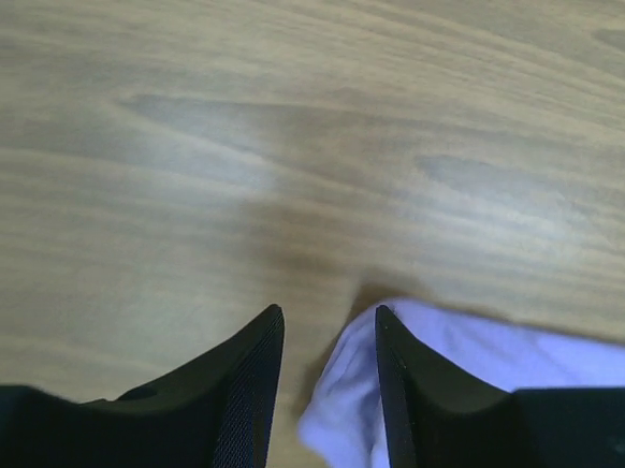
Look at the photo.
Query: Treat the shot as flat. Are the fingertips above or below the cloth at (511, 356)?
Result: Above
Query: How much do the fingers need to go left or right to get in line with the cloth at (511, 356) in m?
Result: Right by 0.090 m
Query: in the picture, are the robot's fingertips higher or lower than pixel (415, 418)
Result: Higher
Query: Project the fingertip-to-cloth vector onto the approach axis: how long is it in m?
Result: 0.015 m
